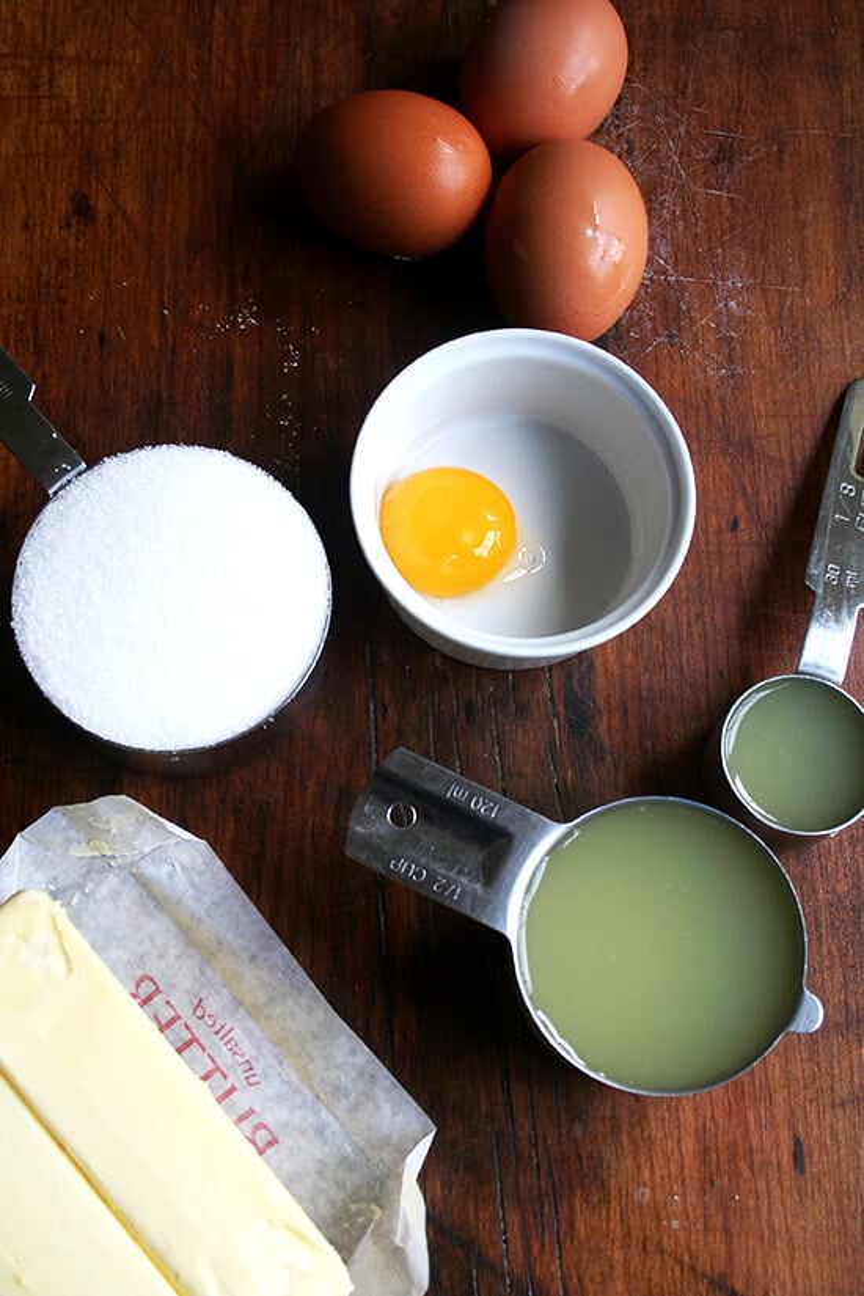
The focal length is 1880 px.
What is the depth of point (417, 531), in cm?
51.9
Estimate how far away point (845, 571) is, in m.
0.54
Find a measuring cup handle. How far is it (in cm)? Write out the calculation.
Position in the image: (445, 836)
Endpoints: (360, 795), (520, 872)
Size in the image = sqrt((520 - 360)^2 + (872 - 795)^2) = 178 px
True size ≈ 4.7 cm
Distance = focal length * true size / size in the image = 1880 * 4.7 / 178 = 49.6 cm
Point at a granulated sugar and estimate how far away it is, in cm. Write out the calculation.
Position in the image: (170, 597)
Endpoints: (16, 638), (324, 556)
Size in the image = sqrt((324 - 16)^2 + (638 - 556)^2) = 319 px
True size ≈ 8.5 cm
Distance = focal length * true size / size in the image = 1880 * 8.5 / 319 = 50.1 cm
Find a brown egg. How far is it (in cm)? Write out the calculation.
Position in the image: (566, 239)
Endpoints: (560, 330), (572, 140)
Size in the image = sqrt((572 - 560)^2 + (330 - 140)^2) = 190 px
True size ≈ 5.2 cm
Distance = focal length * true size / size in the image = 1880 * 5.2 / 190 = 51.5 cm
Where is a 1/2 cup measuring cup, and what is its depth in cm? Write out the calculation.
Position in the image: (610, 919)
Endpoints: (365, 792), (812, 1028)
Size in the image = sqrt((812 - 365)^2 + (1028 - 792)^2) = 505 px
True size ≈ 13.3 cm
Distance = focal length * true size / size in the image = 1880 * 13.3 / 505 = 49.5 cm
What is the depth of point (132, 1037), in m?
0.46
